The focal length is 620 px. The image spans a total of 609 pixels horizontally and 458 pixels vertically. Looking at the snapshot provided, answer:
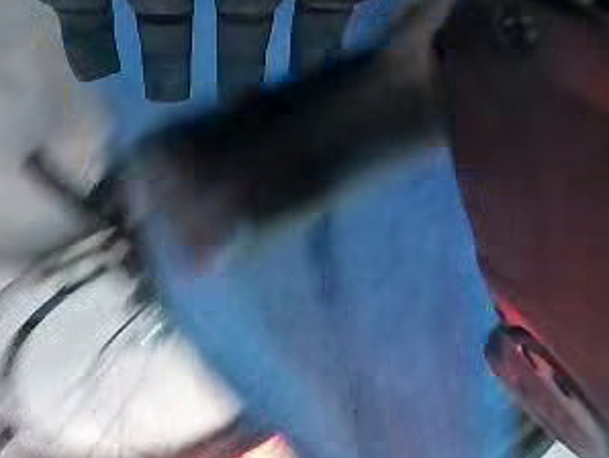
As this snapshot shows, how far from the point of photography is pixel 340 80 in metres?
0.13

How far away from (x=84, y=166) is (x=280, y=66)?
2.692ft

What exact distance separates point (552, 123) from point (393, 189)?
108 mm

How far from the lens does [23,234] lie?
33.65 inches

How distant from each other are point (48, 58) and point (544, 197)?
2.824 ft

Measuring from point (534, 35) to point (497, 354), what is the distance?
50mm

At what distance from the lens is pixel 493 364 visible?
96mm

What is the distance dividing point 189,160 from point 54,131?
31.22 inches

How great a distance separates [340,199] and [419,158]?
0.02 m

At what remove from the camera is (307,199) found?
0.13 metres

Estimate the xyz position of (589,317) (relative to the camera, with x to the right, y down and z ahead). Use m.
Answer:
(0.028, 0.008, 0.067)

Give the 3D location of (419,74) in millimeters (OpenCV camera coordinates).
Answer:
(23, -31, 123)

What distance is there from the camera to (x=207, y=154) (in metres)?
0.13

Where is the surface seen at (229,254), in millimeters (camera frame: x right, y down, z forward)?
(-17, 5, 134)

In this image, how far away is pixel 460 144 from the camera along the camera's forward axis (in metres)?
0.07

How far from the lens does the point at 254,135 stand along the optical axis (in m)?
0.13

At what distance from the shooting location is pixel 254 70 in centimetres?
12.5

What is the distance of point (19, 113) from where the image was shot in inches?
31.28
